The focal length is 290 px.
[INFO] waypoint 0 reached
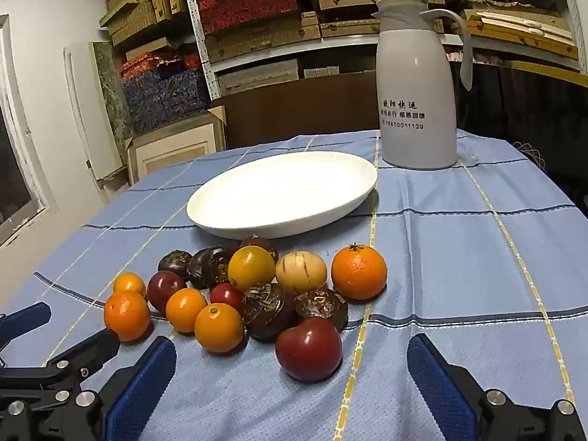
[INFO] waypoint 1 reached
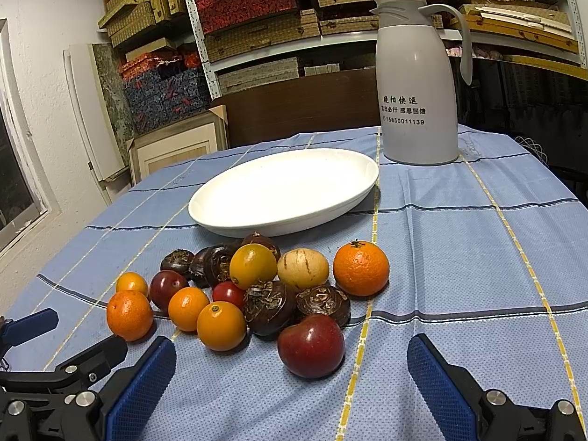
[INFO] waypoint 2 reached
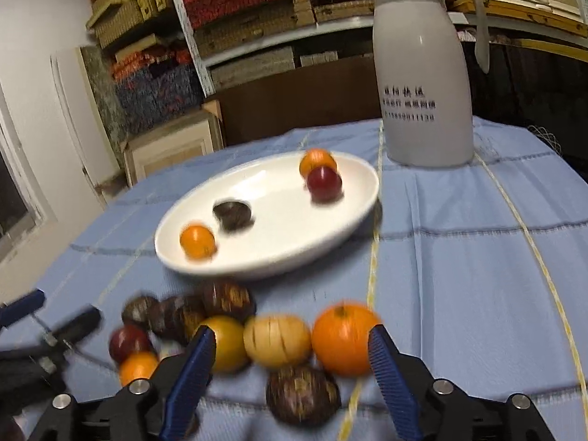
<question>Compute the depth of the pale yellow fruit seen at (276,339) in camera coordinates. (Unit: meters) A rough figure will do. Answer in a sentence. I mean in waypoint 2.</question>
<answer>It's roughly 0.16 metres from the lens.</answer>
